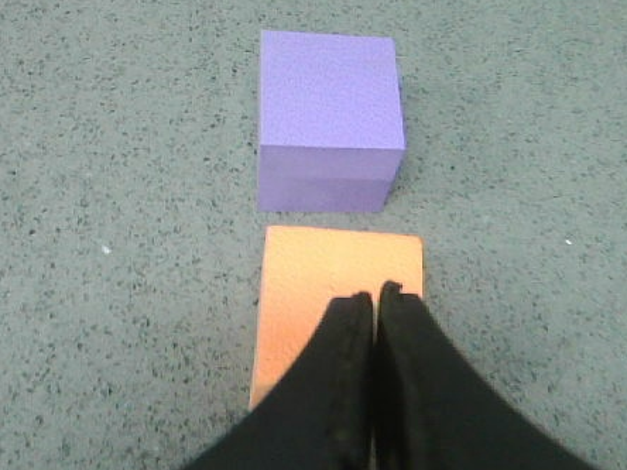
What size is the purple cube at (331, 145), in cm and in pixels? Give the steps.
Real size ~ 8.3 cm
Endpoints: (331, 34), (331, 211)
Apparent size = 211 - 34 = 177 px
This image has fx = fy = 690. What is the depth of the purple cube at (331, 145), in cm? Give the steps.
Depth = focal length * real size / apparent size = 690 * 8.3 / 177 = 32.4 cm
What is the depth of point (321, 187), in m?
0.315
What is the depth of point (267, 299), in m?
0.250
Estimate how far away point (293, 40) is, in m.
0.311
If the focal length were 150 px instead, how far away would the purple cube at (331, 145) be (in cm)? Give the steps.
Depth = focal length * real size / apparent size = 150 * 8.3 / 177 = 7.0 cm
